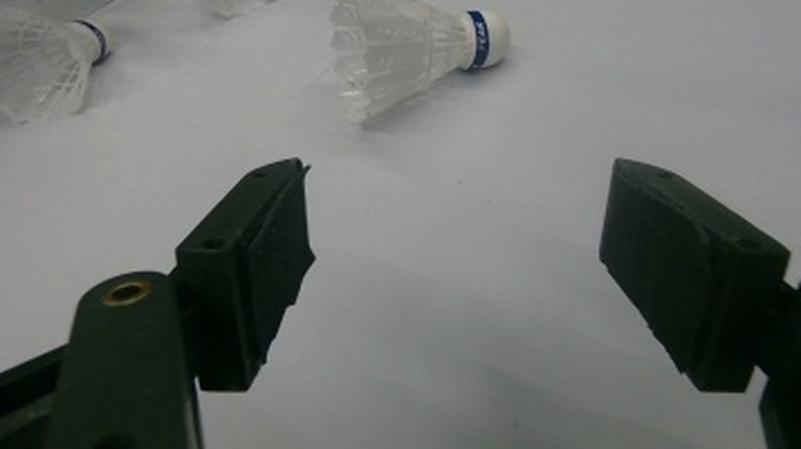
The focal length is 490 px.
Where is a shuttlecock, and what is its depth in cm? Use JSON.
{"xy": [30, 55], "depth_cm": 28.0}
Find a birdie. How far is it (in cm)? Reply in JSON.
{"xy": [402, 41], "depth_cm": 19.1}
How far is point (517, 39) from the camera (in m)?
0.25
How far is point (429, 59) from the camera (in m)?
0.20
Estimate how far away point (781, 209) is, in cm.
15.2
